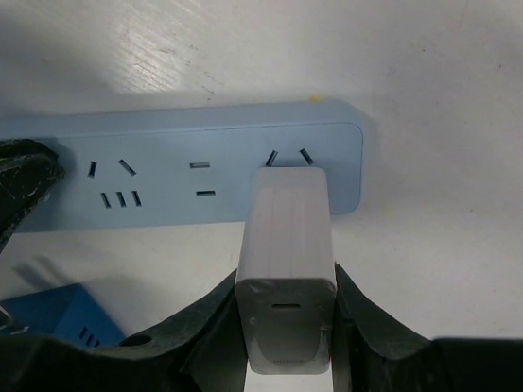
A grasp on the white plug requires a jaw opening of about 2.7 cm.
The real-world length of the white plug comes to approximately 7.5 cm.
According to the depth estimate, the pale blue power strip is 14.2 cm from the camera.
